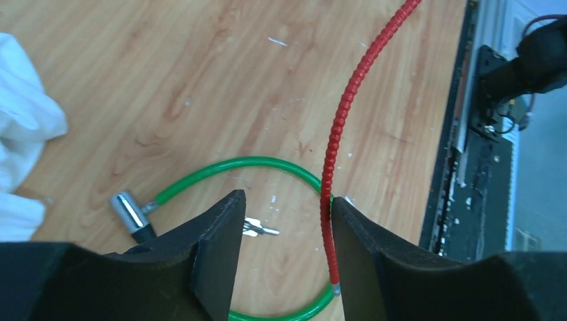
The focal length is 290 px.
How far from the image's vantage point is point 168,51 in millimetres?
345

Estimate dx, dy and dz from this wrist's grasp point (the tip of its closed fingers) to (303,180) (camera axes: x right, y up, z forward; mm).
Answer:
(20, -3, 212)

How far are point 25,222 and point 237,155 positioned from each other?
7.78 inches

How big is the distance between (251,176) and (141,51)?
7.62 inches

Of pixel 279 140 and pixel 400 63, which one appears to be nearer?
pixel 279 140

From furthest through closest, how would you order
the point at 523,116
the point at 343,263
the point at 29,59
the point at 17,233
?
the point at 523,116
the point at 29,59
the point at 17,233
the point at 343,263

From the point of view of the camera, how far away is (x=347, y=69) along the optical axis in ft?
1.419

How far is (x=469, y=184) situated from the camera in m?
0.455

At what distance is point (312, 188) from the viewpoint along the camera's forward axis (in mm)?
362

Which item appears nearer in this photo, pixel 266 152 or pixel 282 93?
pixel 266 152

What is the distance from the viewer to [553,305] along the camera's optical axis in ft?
0.102

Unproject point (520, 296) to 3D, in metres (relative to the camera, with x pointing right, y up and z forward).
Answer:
(0.026, -0.015, 0.032)

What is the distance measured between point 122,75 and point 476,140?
536 mm

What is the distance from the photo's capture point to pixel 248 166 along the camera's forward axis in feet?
1.117

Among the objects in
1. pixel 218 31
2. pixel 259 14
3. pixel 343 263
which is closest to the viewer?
pixel 343 263

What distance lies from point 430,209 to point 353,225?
1.256 feet

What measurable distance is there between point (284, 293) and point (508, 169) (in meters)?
0.441

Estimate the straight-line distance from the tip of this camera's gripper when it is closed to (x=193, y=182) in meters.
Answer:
0.188

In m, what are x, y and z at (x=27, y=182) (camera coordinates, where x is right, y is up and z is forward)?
(-0.244, -0.018, 0.266)

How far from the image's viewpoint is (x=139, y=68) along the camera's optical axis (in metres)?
0.328

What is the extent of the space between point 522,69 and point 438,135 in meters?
0.164

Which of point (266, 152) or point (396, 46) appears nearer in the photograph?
point (266, 152)

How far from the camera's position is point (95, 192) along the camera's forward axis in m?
0.283

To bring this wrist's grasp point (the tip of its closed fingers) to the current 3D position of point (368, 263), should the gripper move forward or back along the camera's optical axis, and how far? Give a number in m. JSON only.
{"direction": "back", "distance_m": 0.075}

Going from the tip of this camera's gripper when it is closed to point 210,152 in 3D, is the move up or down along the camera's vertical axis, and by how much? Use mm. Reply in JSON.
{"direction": "up", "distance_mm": 32}

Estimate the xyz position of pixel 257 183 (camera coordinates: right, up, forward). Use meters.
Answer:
(-0.036, -0.024, 0.341)

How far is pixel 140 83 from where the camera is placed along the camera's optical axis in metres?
0.324
